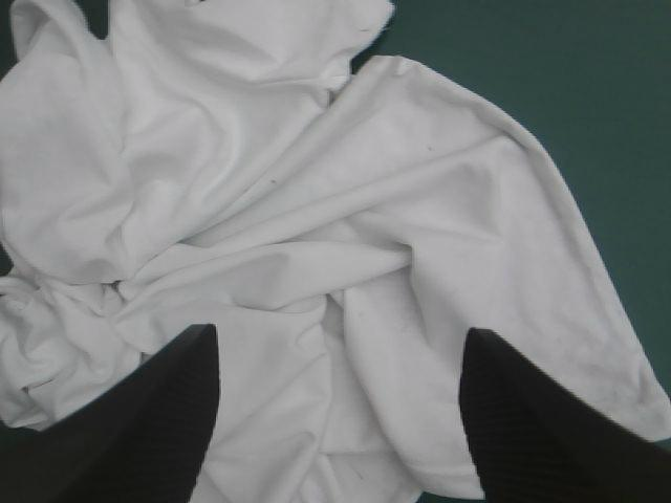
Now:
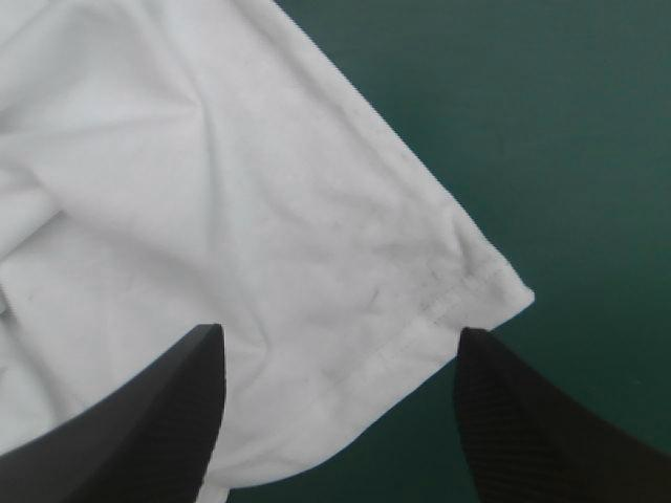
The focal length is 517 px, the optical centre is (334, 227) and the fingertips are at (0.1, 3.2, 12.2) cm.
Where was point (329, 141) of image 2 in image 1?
[572, 286]
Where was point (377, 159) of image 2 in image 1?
[601, 308]
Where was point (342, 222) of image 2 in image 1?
[563, 339]
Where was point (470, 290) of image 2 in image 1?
[639, 412]
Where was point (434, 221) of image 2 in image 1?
[628, 360]
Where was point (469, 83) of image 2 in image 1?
out of view
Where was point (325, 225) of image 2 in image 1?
[551, 337]
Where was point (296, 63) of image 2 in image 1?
[569, 234]
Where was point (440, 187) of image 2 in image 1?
[637, 339]
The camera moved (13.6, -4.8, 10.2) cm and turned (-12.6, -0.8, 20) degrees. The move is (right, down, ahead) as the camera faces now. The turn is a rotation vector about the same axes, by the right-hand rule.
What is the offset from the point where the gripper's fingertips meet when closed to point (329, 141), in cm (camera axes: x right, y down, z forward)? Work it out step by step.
In image 1: (572, 286)
Lens distortion: small
Corrected for the turn = (572, 286) rotated by (12.6, 0.8, -20) degrees = (571, 86)
Shift in x = 571 - 329 = 242 px
Pixels from centre = 571 - 334 = 237 px
Depth = (focal length × move right - pixels from centre × move ahead) / shift = (517 × 13.6 - 237 × 10.2) / 242 = (7031.2 - 2417.4) / 242 = 4613.8 / 242 = 19.1 cm
Right of the camera = (x - centre x) × depth / focal length = (329 - 334) × 19.1 / 517 = -0.2 cm
Down from the camera = (y - centre y) × depth / focal length = (141 - 227) × 19.1 / 517 = -3.2 cm
Offset = (right, down, depth) - fingertips = (-0.2, -3.2, 19.1) - (0.1, 3.2, 12.2) = (-0.3, -6.4, 6.9) cm
Between the fingers? no
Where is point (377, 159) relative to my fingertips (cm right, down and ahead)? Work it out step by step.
In image 1: (601, 308)
Lens distortion: small
Corrected for the turn = (601, 308) rotated by (12.6, 0.8, -20) degrees = (605, 97)
Shift in x = 605 - 377 = 228 px
Pixels from centre = 605 - 334 = 271 px
Depth = (focal length × move right - pixels from centre × move ahead) / shift = (517 × 13.6 - 271 × 10.2) / 228 = (7031.2 - 2764.2) / 228 = 4267 / 228 = 18.7 cm
Right of the camera = (x - centre x) × depth / focal length = (377 - 334) × 18.7 / 517 = 1.6 cm
Down from the camera = (y - centre y) × depth / focal length = (159 - 227) × 18.7 / 517 = -2.5 cm
Offset = (right, down, depth) - fingertips = (1.6, -2.5, 18.7) - (0.1, 3.2, 12.2) = (1.5, -5.7, 6.5) cm
Between the fingers? no
